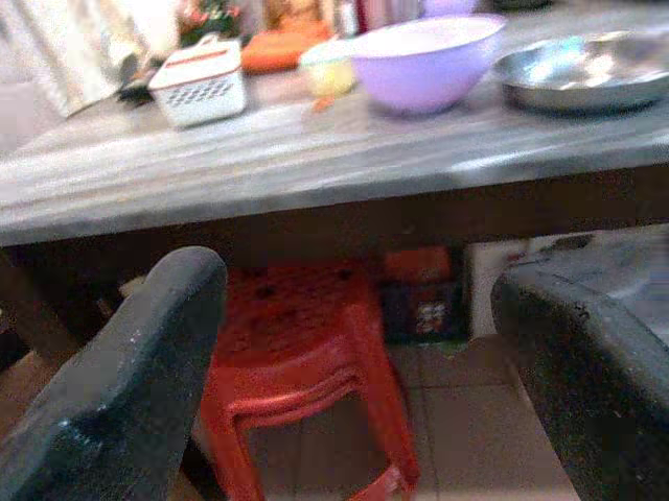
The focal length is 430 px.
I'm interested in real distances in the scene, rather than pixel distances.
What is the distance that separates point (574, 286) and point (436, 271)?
0.95 m

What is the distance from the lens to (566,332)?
76mm

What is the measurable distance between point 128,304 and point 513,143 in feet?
1.05

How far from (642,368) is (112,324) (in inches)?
3.16

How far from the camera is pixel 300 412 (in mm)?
604

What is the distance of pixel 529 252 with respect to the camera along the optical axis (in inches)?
35.20

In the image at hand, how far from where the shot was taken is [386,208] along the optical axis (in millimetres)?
347

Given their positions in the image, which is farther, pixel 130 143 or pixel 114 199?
pixel 130 143

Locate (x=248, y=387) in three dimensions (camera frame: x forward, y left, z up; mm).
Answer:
(566, 120, -180)

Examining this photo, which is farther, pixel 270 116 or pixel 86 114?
pixel 86 114

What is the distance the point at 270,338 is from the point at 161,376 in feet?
1.73

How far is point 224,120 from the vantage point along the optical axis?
1.696 ft

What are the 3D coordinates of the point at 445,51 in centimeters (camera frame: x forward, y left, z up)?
(35.2, -8.8, 16.7)

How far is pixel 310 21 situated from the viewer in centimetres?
81.0

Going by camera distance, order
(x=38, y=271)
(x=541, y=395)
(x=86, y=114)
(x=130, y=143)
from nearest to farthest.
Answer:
(x=541, y=395) < (x=38, y=271) < (x=130, y=143) < (x=86, y=114)

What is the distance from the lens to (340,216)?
357mm

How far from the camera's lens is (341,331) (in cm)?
58.4

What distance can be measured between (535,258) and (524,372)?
2.871 feet

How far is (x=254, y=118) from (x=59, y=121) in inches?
34.27

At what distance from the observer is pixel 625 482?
0.06 metres

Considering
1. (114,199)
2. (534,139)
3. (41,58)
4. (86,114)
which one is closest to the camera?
(534,139)

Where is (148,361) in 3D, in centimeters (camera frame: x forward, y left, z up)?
(6.3, 2.8, -1.6)

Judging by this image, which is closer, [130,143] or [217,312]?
[217,312]
